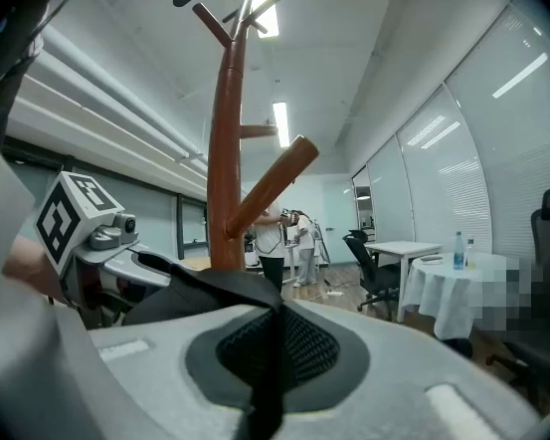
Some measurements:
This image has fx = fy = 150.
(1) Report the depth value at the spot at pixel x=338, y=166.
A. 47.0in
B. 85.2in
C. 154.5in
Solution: C.
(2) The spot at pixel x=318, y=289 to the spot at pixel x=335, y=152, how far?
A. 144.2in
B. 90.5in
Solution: A.
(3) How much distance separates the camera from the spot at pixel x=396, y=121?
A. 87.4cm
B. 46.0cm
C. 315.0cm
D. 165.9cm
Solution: D.
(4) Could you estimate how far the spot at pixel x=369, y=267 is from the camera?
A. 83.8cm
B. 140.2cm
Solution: B.
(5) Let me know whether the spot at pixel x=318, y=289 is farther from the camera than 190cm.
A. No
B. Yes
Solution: B.
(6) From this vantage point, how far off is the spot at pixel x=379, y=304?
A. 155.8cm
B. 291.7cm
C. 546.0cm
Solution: A.
